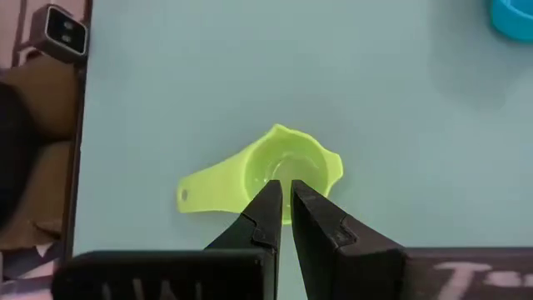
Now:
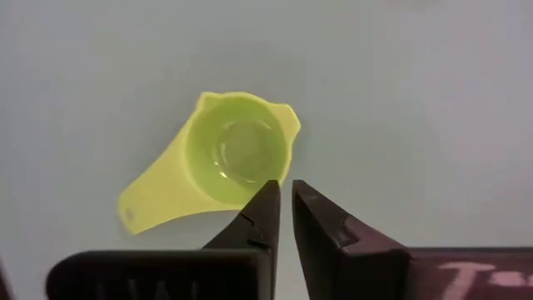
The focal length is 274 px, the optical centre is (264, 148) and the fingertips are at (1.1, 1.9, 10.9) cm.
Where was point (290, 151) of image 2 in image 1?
[329, 189]
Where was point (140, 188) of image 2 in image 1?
[200, 178]
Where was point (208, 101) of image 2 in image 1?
[278, 131]
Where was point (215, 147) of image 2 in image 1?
[269, 168]
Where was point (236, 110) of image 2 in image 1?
[296, 145]
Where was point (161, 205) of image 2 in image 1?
[212, 197]
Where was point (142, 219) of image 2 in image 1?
[192, 202]
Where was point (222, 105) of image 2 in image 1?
[287, 138]
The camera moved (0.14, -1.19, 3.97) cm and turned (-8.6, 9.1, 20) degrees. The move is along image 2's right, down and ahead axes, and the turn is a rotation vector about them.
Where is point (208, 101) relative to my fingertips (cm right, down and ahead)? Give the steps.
Match in image 1: (278, 131)
Lens distortion: small
With the camera's turn undone = (278, 131) rotated by (8.6, -9.1, -20) degrees = (221, 93)
Shift in x = 221 - 208 = 13 px
Pixels from centre = 221 - 264 = -43 px
Depth = (focal length × move right - pixels from centre × move ahead) / shift = (274 × 0.14 - (-43) × 3.97) / 13 = (38.36 - (-170.71)) / 13 = 209.07 / 13 = 16.1 cm
Right of the camera = (x - centre x) × depth / focal length = (208 - 264) × 16.1 / 274 = -3.3 cm
Down from the camera = (y - centre y) × depth / focal length = (101 - 148) × 16.1 / 274 = -2.8 cm
Offset = (right, down, depth) - fingertips = (-3.3, -2.8, 16.1) - (1.1, 1.9, 10.9) = (-4.4, -4.7, 5.2) cm
If I closed now, would that point be between the fingertips? no
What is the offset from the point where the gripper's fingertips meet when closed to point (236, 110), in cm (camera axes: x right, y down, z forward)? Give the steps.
Match in image 1: (296, 145)
Lens distortion: small
With the camera's turn undone = (296, 145) rotated by (8.6, -9.1, -20) degrees = (243, 101)
Shift in y = 101 - 110 = -9 px, too small to triangulate
Depth ≈ 17.5 cm
Right of the camera = (x - centre x) × depth / focal length = (236 - 264) × 17.5 / 274 = -1.8 cm
Down from the camera = (y - centre y) × depth / focal length = (110 - 148) × 17.5 / 274 = -2.4 cm
Offset = (right, down, depth) - fingertips = (-1.8, -2.4, 17.5) - (1.1, 1.9, 10.9) = (-2.9, -4.3, 6.6) cm
If I closed now, would that point be between the fingertips? no
